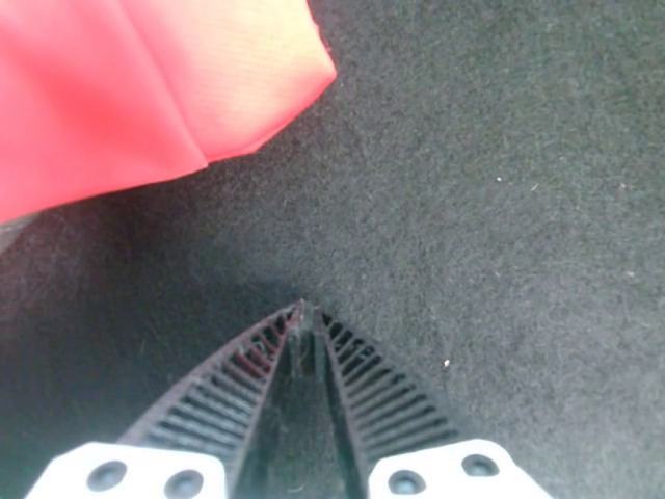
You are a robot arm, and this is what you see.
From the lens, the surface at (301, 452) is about 132 millimetres away.
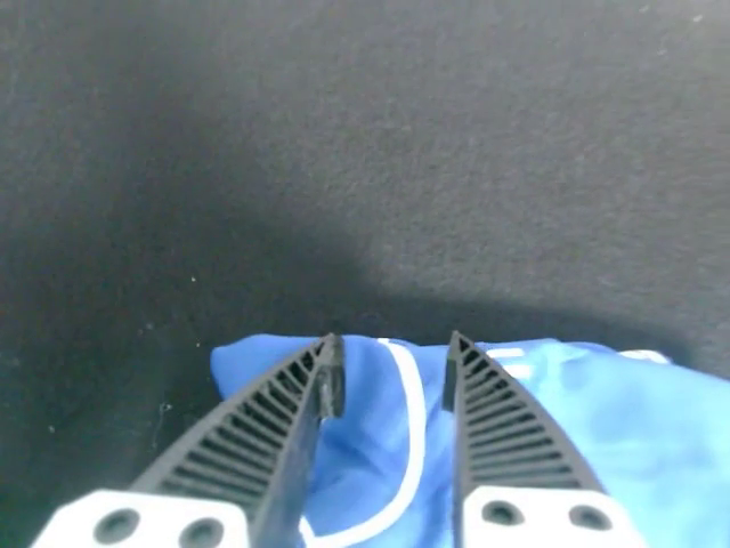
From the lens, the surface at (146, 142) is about 184 millimetres away.
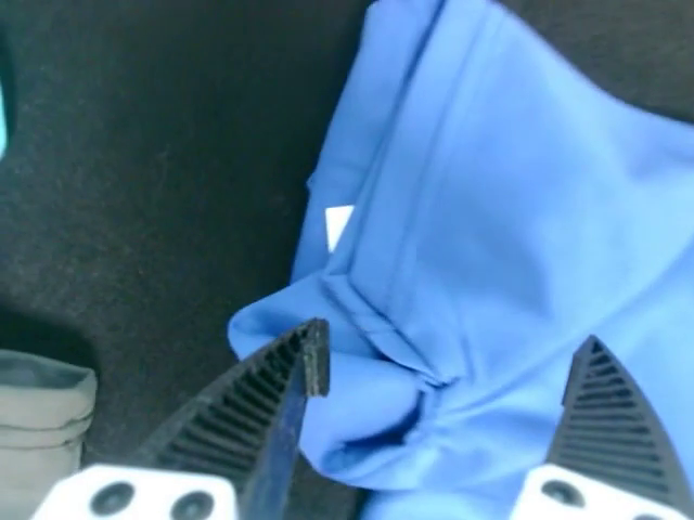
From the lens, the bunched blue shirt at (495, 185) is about 188 millimetres away.
